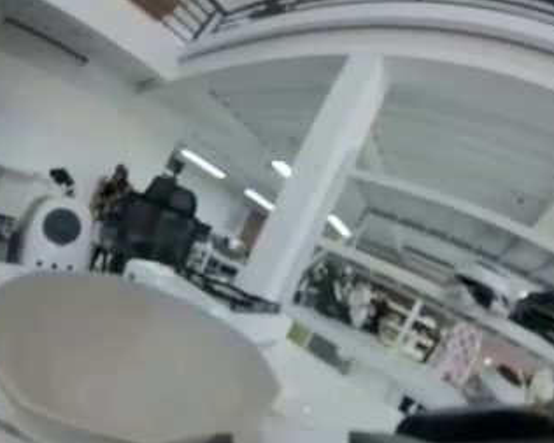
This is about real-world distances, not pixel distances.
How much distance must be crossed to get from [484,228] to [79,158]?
14.885 ft

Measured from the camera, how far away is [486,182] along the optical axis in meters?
2.343

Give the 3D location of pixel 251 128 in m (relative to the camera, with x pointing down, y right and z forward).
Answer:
(-1.427, -0.383, 4.151)

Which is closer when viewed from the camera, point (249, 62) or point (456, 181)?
point (249, 62)

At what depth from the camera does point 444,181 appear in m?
2.809

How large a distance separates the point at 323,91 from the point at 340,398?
2670 mm

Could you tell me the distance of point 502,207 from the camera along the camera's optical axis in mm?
2446

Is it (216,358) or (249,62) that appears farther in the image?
(249,62)

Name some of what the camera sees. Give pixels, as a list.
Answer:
- pan (120, 358)

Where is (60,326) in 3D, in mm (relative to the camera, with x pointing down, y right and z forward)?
(101, -250, 237)

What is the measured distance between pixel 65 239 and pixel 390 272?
1492 mm

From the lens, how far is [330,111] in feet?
5.088

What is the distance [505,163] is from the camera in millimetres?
1951

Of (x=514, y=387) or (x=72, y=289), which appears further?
(x=514, y=387)

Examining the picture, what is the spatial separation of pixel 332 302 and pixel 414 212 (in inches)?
30.29

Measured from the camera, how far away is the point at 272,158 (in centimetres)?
480.8

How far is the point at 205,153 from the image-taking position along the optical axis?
543.6cm

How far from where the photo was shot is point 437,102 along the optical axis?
6.346 feet
